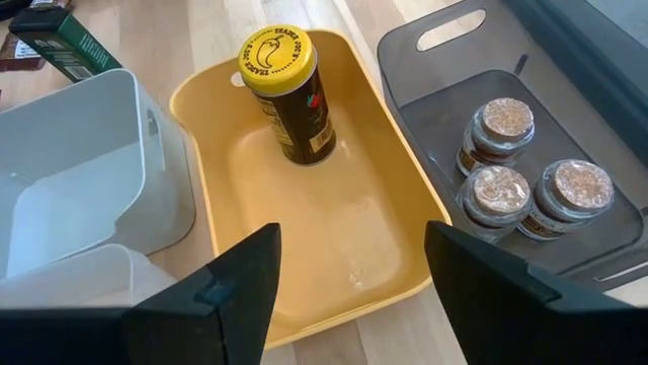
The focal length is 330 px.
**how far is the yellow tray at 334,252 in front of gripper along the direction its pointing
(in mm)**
124 millimeters

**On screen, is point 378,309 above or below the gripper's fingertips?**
below

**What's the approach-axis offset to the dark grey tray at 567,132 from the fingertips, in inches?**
6.6 inches

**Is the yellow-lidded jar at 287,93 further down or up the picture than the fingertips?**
up

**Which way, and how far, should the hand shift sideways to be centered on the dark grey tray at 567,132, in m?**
0.189 meters to the right

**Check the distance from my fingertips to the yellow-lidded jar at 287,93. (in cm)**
12.6 centimeters

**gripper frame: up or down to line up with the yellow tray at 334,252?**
down

